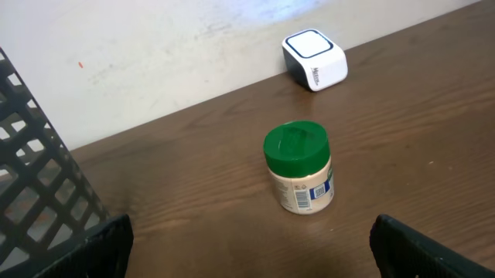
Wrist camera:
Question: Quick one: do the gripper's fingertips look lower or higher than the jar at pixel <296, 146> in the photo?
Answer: Lower

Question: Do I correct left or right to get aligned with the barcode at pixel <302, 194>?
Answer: Right

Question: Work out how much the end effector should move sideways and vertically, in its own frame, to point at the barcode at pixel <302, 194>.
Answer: Right 5.4 centimeters; down 9.1 centimeters

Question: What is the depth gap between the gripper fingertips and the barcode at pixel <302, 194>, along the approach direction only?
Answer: 13.5 centimeters

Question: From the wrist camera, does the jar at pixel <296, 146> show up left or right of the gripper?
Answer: Right

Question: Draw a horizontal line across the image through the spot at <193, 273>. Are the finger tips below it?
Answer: No

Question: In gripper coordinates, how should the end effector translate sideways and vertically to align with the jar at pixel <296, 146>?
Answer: Right 4.7 centimeters; down 4.3 centimeters

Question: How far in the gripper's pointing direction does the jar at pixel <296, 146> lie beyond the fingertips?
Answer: 14.9 centimeters

